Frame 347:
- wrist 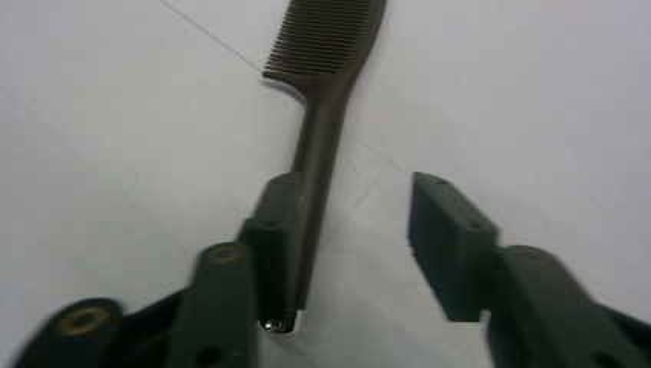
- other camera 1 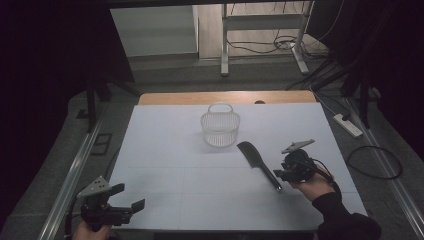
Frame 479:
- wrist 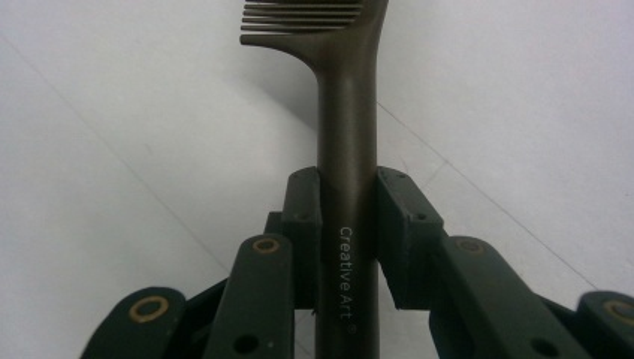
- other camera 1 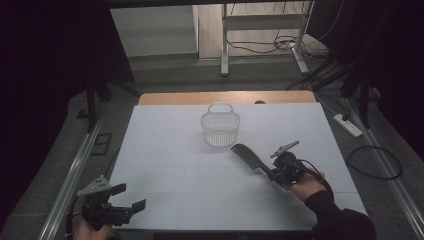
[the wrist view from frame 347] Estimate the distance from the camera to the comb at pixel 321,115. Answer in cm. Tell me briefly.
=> Approximately 15.3 cm.
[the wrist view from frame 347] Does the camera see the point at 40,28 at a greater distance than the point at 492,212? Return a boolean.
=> True
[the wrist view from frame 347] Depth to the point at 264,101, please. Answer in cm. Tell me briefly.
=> Estimated at 17.0 cm.
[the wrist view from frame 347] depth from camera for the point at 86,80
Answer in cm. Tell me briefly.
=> It's roughly 17.6 cm from the lens.
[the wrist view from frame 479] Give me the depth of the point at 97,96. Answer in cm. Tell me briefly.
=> Estimated at 14.3 cm.
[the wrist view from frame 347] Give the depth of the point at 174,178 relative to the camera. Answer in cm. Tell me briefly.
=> I'd estimate 16.1 cm.
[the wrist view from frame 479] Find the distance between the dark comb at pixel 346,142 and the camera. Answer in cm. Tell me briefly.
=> The dark comb at pixel 346,142 sits about 9.0 cm away.
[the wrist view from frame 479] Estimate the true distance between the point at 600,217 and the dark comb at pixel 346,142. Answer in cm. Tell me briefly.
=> About 11.1 cm, straight-line.
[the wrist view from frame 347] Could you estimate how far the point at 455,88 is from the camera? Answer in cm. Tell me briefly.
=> 16.9 cm.
